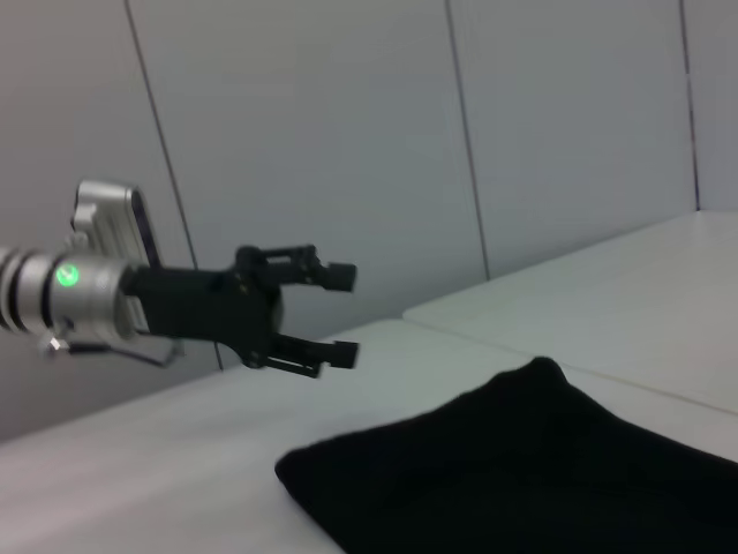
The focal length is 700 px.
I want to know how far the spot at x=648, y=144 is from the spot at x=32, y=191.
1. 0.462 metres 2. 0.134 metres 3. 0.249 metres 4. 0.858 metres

4

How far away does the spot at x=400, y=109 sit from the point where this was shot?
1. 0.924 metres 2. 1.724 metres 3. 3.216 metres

1

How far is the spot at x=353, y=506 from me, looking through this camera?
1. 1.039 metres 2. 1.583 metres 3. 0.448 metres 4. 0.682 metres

3

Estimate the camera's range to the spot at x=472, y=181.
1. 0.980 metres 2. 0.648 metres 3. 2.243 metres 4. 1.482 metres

1

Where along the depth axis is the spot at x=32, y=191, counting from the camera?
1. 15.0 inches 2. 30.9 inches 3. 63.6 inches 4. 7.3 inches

2

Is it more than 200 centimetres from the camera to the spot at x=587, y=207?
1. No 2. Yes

1

